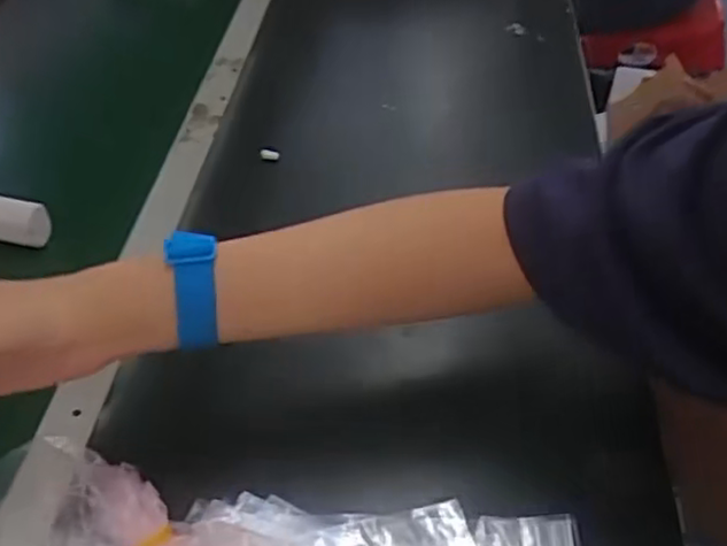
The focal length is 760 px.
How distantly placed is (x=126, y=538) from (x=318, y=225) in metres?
0.171

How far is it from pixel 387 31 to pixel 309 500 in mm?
632

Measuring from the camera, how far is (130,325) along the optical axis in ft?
1.203

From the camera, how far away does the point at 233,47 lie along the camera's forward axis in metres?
0.692

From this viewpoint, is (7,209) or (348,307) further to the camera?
(7,209)

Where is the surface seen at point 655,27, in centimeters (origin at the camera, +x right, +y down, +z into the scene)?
(44.3, -37.5, 120.0)

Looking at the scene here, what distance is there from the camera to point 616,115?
3.036ft

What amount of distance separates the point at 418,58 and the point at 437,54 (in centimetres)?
3.3

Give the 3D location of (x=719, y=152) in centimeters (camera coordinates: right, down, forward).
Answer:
(13.0, -4.4, 28.8)

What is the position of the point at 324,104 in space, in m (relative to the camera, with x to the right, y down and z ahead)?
(-0.052, -0.217, 0.980)

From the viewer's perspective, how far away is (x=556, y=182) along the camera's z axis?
1.190 ft

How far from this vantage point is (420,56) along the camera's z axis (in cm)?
99.2

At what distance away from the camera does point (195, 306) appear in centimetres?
37.3

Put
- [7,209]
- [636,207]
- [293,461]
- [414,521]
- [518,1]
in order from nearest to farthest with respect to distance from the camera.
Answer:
[636,207] → [414,521] → [293,461] → [7,209] → [518,1]

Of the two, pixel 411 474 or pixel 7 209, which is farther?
pixel 7 209

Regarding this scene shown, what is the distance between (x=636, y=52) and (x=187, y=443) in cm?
104.2

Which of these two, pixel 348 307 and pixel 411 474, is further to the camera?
pixel 411 474

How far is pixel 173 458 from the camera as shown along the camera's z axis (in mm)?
438

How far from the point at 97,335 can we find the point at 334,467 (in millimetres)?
170

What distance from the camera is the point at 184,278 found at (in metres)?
0.365

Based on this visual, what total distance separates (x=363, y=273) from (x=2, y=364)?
0.180m

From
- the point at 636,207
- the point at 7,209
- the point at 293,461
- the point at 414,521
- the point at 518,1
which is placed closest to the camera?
the point at 636,207

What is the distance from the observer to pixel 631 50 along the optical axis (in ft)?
3.985
